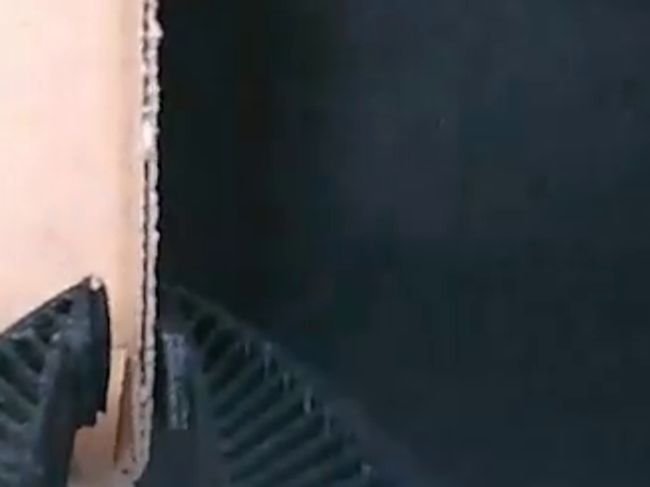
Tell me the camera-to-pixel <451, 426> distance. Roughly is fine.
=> 17 centimeters.
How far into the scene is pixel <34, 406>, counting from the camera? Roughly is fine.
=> 10 centimeters.
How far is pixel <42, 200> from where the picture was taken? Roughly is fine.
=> 14 centimeters.
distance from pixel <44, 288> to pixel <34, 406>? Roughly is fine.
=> 4 centimeters.
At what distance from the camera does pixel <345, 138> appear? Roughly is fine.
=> 16 centimeters.
